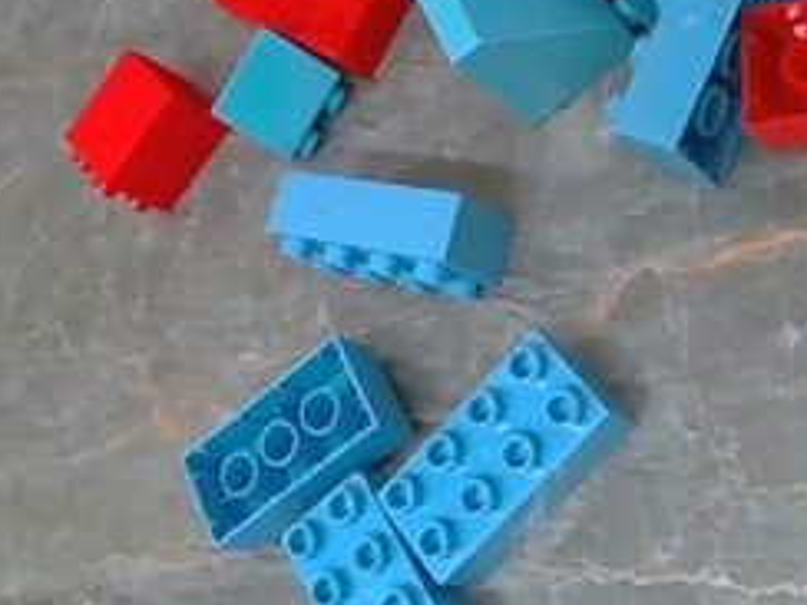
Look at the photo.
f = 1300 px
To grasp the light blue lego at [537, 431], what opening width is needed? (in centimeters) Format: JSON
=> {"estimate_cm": 3.6}
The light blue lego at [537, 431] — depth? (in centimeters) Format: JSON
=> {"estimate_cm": 32.8}
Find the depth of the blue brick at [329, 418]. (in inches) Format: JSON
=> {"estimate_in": 14.6}
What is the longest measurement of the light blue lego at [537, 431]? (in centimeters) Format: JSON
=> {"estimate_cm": 6.4}
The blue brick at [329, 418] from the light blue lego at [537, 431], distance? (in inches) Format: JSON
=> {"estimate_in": 2.7}
